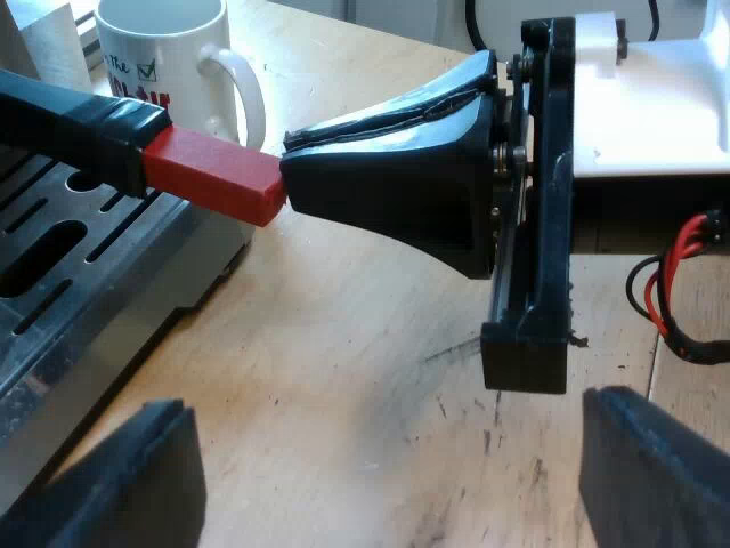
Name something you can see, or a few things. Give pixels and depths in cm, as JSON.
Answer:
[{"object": "wooden table", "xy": [376, 343], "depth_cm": 38.4}, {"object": "espresso machine", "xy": [70, 308], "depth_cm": 31.2}]

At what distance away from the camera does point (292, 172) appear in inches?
8.56

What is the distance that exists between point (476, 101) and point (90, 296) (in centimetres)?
20.7

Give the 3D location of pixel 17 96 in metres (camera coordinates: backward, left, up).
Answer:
(-0.241, 0.123, 0.067)

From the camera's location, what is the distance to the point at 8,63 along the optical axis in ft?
1.244

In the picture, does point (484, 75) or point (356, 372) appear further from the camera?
point (356, 372)

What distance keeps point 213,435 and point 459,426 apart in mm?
122

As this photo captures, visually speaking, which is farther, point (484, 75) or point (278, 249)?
point (278, 249)

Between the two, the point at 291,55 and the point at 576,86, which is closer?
the point at 576,86

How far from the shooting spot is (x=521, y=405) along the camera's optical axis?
36.2cm

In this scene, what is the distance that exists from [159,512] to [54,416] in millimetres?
221

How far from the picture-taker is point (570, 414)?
36.0 centimetres

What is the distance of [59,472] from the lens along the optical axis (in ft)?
1.050

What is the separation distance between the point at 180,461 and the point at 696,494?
2.89 inches

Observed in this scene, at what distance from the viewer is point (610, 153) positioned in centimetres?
17.6

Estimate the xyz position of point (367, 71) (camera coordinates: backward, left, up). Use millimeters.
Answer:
(-583, 5, 185)

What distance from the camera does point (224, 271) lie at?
15.56 inches

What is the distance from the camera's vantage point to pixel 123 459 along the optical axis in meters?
0.094
